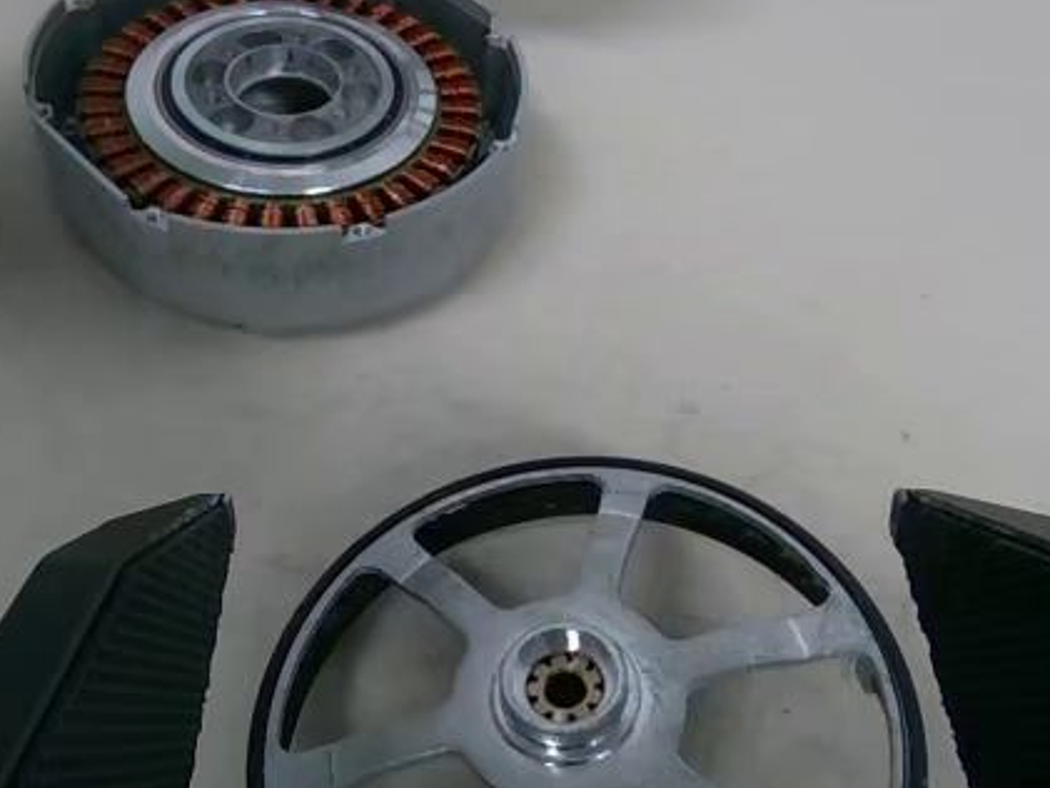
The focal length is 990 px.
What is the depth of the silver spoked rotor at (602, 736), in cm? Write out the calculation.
Real size ≈ 8.1 cm
Endpoints: (255, 736), (921, 736)
Size in pixels = 921 − 255 = 666 px
Distance = focal length × real size / size in pixels = 990 × 8.1 / 666 = 12.0 cm
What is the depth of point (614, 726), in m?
0.117
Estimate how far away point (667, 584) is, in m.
0.151
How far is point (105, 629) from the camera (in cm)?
6.9
